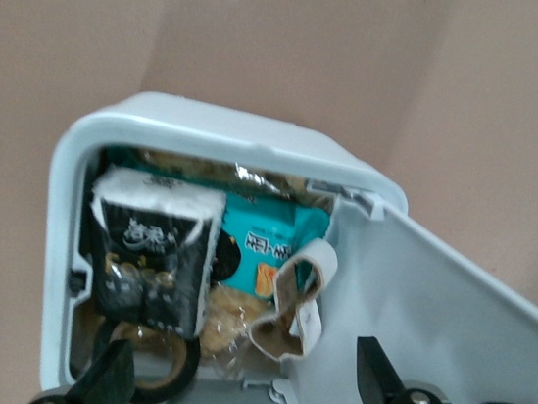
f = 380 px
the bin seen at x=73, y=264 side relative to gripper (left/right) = left
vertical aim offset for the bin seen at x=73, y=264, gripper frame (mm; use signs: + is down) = -36
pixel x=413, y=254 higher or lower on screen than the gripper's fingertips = higher
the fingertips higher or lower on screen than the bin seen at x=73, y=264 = lower
